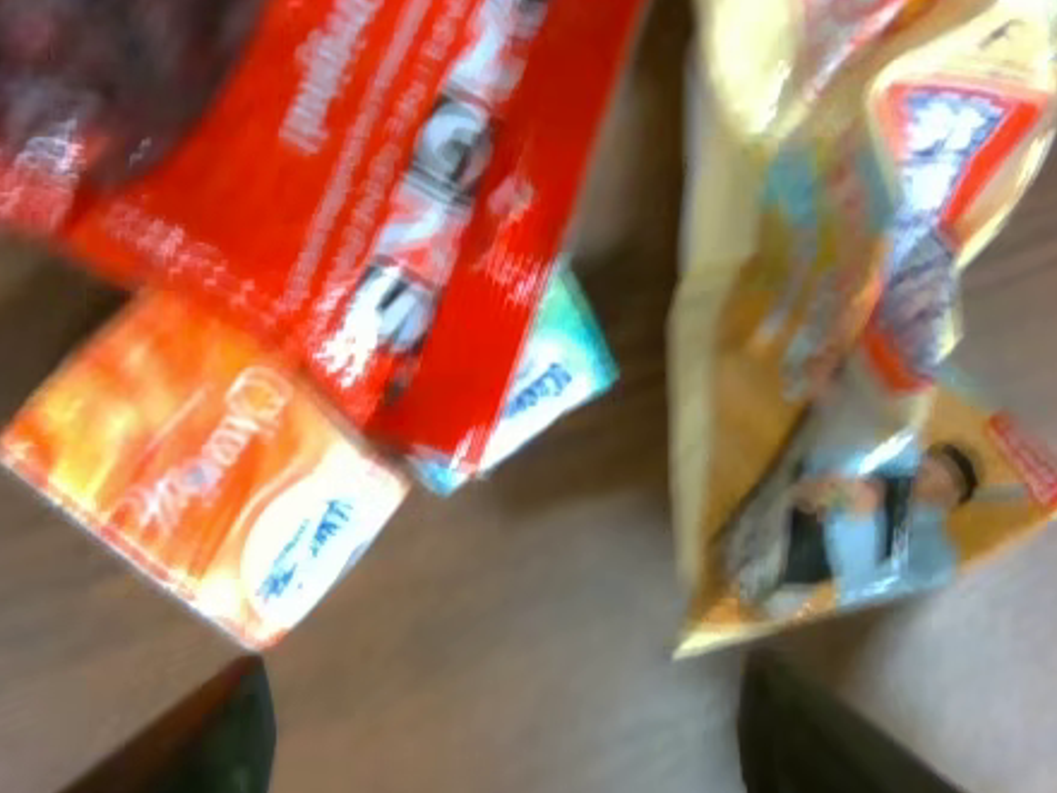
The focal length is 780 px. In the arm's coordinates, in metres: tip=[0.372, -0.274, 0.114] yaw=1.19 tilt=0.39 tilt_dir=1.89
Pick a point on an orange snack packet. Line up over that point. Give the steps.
Orange snack packet: at (190, 455)
Where the gripper would land: (385, 479)
Error right in the picture ≈ -0.043 m
Error up in the picture ≈ 0.010 m
Picture right, in the arm's axes = (cos(yaw), sin(yaw)) = (cos(1.19), sin(1.19)) = (0.372, 0.928)
Picture up, in the arm's axes = (-sin(yaw), cos(yaw)) = (-0.928, 0.372)
Move = error right × picture right + error up × picture up = -0.043 × (0.372, 0.928) + 0.010 × (-0.928, 0.372) = (-0.025, -0.036) m
New position = tip + move = (0.372, -0.274) + (-0.025, -0.036) = (0.347, -0.310) m
Length of the move = √((-0.025)² + (-0.036)²) = 0.044 m
Lined up before the move (within 0.02 m)? 0.044 ≥ 0.02, so no
